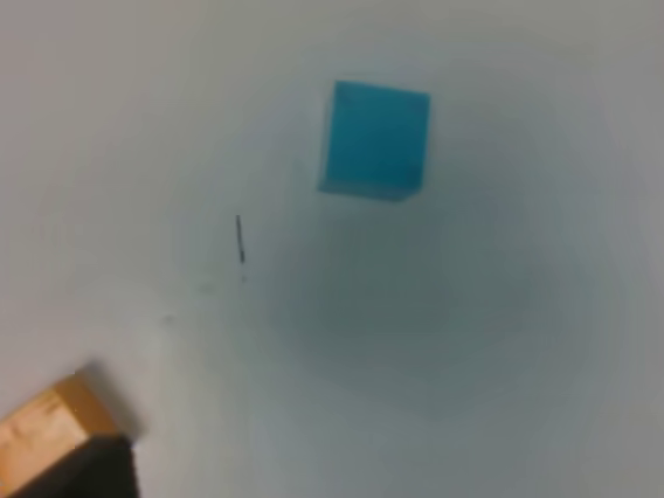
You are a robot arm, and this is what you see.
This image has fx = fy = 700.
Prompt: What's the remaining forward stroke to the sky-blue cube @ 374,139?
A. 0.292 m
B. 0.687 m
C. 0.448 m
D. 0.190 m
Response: D

